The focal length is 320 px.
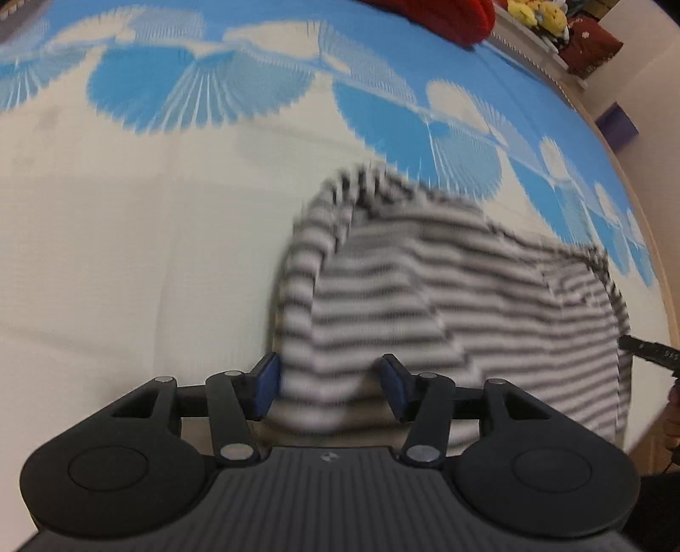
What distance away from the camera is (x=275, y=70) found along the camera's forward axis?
259 millimetres

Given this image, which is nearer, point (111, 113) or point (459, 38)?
point (111, 113)

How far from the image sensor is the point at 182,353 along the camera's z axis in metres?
0.148

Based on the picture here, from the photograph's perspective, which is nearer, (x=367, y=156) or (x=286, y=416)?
(x=286, y=416)

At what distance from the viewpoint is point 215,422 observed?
0.070m

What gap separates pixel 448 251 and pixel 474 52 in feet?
2.436

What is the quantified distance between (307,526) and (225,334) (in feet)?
0.432

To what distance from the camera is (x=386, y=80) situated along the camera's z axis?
33.1 centimetres

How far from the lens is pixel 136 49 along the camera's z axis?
213mm

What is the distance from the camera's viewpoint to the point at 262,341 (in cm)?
16.6

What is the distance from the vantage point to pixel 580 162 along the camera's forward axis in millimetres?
564

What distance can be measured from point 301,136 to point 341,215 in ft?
0.289

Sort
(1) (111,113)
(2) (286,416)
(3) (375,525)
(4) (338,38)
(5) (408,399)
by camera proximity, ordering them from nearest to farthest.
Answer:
(3) (375,525)
(5) (408,399)
(2) (286,416)
(1) (111,113)
(4) (338,38)

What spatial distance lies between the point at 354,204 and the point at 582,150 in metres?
0.876

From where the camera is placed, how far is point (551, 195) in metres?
0.388

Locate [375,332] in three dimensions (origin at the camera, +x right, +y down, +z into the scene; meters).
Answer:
(0.021, 0.026, 0.164)

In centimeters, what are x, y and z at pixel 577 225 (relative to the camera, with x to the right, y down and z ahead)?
(38.6, -9.2, 39.0)

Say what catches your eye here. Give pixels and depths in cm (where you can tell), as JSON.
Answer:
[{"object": "black-and-white striped garment", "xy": [446, 297], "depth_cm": 20.4}, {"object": "dark red cushion", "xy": [590, 46]}]
